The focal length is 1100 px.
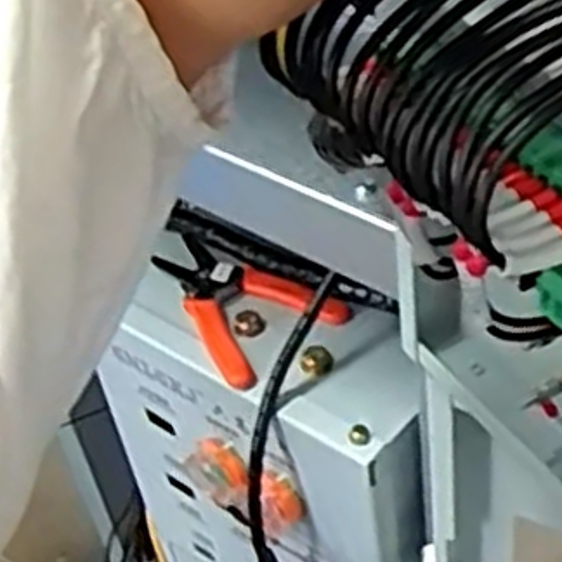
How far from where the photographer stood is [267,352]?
0.722m

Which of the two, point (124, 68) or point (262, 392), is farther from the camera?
point (262, 392)

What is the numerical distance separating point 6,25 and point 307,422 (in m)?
0.492

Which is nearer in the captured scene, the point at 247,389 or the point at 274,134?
the point at 274,134

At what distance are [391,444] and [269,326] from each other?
4.91 inches

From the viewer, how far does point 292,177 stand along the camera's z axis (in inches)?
23.52

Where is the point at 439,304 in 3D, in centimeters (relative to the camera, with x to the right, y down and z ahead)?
(7.5, 1.1, 51.8)

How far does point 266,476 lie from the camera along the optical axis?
727mm

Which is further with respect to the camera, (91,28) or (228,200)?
(228,200)

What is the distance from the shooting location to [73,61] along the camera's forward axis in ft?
0.723

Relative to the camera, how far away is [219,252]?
30.86 inches

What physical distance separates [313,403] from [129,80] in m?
0.474

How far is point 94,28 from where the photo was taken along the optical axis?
0.220 metres

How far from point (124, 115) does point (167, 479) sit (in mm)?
674

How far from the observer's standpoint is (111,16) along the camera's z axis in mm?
224

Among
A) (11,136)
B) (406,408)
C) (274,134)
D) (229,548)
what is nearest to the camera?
(11,136)

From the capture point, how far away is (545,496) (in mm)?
594

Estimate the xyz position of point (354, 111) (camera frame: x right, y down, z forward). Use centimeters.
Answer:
(1.7, -3.8, 25.1)

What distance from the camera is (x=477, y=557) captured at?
25.86 inches

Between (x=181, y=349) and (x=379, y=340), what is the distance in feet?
0.434

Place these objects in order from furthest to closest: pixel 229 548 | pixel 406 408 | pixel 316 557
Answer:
pixel 229 548
pixel 316 557
pixel 406 408

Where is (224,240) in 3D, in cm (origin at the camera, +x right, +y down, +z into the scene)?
(-4.0, -2.9, 78.4)

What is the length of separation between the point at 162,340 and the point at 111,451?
0.216 metres
